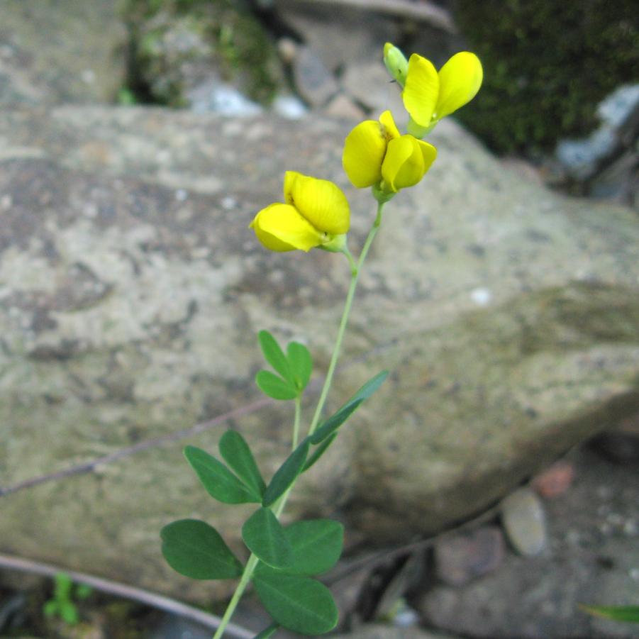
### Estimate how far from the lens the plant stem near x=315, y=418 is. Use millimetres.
About 250 mm

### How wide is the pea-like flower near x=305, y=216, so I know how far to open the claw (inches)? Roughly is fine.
About 1 in

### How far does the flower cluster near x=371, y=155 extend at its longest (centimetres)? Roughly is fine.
About 7 cm

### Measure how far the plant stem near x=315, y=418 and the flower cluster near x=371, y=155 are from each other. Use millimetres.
About 64 mm

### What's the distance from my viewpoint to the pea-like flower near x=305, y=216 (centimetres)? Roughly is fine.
About 25 cm

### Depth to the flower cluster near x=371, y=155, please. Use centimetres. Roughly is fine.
About 24 cm

